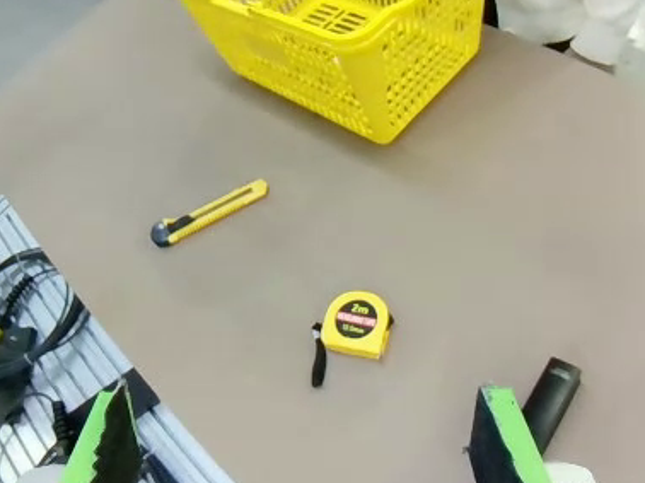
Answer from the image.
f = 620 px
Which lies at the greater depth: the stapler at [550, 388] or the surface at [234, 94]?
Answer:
The surface at [234, 94] is deeper.
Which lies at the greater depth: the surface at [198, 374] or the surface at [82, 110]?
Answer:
The surface at [82, 110] is deeper.
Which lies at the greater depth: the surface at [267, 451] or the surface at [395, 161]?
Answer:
The surface at [395, 161] is deeper.
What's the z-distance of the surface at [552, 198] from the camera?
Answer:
Approximately 59.1 centimeters.
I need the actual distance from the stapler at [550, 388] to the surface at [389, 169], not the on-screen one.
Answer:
I get 30.3 centimeters.
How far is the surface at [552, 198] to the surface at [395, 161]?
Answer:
It's about 17.5 centimeters.
